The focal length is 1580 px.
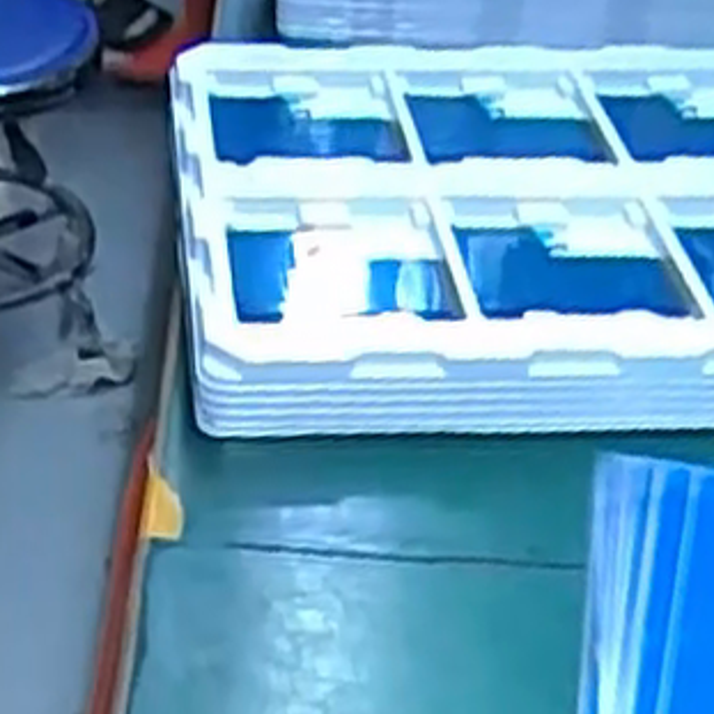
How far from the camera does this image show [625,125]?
2.617 ft

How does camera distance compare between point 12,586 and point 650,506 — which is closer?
point 650,506

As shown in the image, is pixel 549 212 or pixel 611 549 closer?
pixel 611 549

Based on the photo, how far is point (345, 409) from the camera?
622 mm

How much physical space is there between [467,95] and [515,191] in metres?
0.10

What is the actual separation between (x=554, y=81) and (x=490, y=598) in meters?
0.33

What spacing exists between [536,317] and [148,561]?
0.619ft

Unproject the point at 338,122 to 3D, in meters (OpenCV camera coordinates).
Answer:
(-0.009, -0.119, 0.798)

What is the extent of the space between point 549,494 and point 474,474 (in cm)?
3.2

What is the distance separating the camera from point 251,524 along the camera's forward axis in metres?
0.59

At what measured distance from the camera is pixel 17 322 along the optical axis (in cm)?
179.3

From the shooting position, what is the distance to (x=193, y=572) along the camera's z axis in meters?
0.56

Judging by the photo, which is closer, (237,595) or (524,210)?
(237,595)

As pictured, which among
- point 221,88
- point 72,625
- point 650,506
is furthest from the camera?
point 72,625

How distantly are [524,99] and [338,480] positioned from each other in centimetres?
26.5

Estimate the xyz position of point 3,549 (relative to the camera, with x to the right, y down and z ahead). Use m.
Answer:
(-0.339, 0.185, 1.507)

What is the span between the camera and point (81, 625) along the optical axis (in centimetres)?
143.5

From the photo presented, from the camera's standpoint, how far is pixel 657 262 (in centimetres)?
69.5

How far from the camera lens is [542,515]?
1.970 feet

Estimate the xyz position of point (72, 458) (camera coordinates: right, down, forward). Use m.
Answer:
(-0.321, 0.114, 1.769)

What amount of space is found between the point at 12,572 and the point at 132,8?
954 millimetres

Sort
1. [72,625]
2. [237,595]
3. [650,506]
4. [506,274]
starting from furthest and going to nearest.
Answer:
[72,625], [506,274], [650,506], [237,595]

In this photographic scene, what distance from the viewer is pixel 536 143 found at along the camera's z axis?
0.77m
